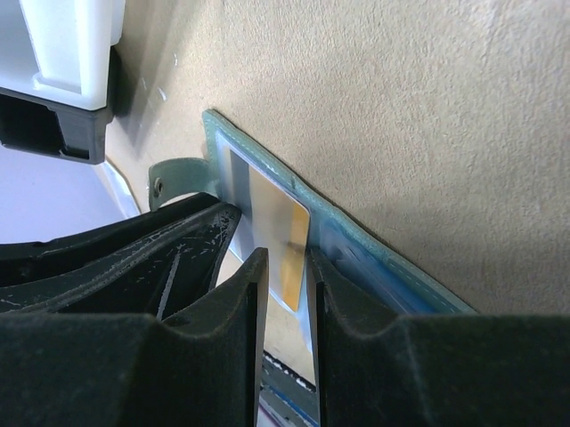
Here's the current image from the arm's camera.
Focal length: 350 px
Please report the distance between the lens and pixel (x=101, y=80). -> 157 mm
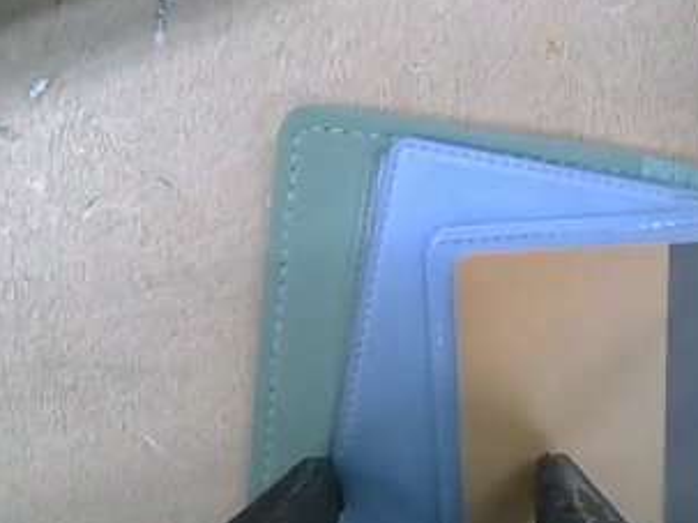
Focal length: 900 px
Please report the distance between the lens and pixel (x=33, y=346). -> 150 mm
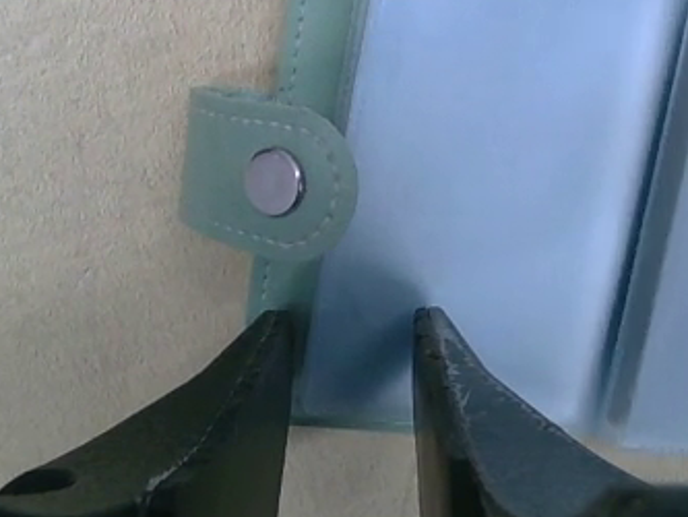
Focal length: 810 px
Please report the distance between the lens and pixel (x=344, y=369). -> 151 mm
